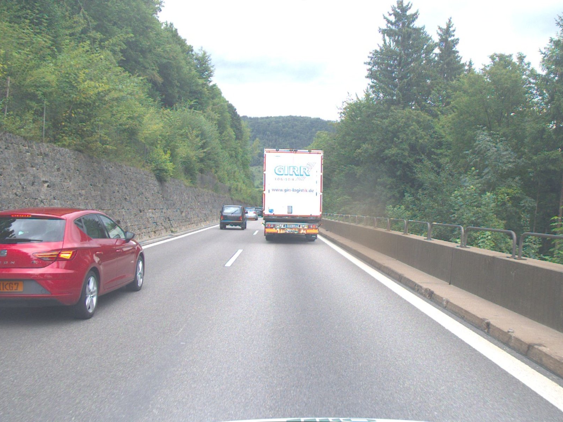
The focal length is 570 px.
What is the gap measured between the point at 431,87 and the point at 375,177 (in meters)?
9.37

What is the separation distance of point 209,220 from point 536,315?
42.8m

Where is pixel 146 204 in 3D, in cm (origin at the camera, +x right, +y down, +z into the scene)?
(-632, -28, 2683)

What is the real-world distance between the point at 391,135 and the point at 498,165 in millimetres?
25482

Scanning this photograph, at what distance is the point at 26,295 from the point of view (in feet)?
20.2

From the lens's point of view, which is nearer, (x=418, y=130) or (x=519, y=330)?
(x=519, y=330)

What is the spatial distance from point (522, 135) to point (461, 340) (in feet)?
88.4

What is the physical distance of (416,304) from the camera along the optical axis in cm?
920

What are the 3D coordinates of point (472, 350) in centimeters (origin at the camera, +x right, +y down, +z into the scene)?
(209, 145, 614)

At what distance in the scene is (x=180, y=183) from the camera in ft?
125

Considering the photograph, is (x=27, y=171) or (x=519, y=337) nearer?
(x=519, y=337)

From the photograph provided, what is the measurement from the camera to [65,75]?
18.7m

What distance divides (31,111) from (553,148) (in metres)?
24.0

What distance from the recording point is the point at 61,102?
18.5m

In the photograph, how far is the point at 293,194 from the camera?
23980mm

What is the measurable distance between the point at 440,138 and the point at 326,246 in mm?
25971

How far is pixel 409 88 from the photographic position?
178ft

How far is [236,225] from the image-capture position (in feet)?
128

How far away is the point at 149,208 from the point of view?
90.3 ft

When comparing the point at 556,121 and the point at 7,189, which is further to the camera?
the point at 556,121

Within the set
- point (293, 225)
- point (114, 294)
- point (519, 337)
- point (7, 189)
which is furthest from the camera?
point (293, 225)

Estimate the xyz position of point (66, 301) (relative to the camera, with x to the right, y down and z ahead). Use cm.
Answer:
(-257, 103, 689)

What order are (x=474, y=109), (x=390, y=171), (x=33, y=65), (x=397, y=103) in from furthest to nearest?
(x=397, y=103) → (x=390, y=171) → (x=474, y=109) → (x=33, y=65)
